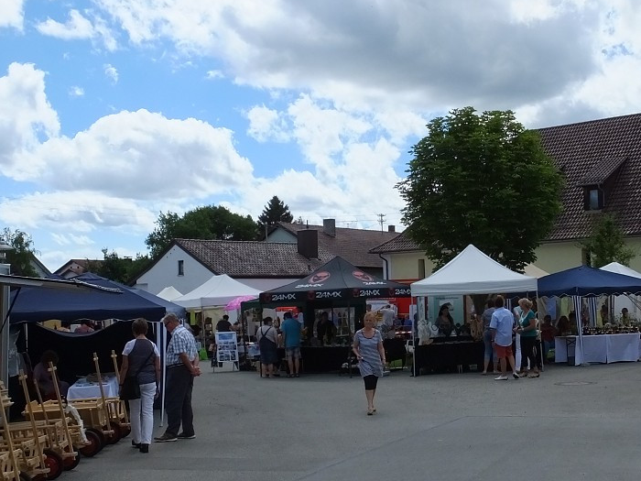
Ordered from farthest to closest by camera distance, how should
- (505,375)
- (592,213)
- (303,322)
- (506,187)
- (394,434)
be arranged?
(592,213) → (506,187) → (303,322) → (505,375) → (394,434)

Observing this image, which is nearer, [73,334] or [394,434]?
[394,434]

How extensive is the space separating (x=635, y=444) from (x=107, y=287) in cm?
876

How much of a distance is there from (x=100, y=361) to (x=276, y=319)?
37.4 feet

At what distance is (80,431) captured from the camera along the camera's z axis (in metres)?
12.6

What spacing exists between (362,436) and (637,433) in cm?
367

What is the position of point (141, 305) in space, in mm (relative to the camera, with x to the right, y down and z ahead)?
(-2944, 1075, 16094)

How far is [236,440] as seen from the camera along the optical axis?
539 inches

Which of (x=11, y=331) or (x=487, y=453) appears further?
(x=11, y=331)

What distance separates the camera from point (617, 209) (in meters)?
48.3

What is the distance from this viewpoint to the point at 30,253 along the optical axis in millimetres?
57000

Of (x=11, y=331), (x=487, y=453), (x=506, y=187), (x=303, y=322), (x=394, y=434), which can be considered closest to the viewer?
(x=487, y=453)

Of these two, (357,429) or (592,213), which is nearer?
(357,429)

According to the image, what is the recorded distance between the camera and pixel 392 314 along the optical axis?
30.3 metres

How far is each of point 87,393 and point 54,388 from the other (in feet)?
6.04

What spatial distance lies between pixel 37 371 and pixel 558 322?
51.3 ft

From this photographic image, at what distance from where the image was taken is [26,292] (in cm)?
1682

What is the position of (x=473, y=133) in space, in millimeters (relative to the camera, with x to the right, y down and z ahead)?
(5713, -3984, 36109)

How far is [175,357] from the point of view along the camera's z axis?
14052mm

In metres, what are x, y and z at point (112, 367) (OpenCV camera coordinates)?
(-3.80, 2.33, 17.83)

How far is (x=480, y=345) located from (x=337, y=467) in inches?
540

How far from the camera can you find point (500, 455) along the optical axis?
36.0ft

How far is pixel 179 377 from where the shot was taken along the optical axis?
13.9 m
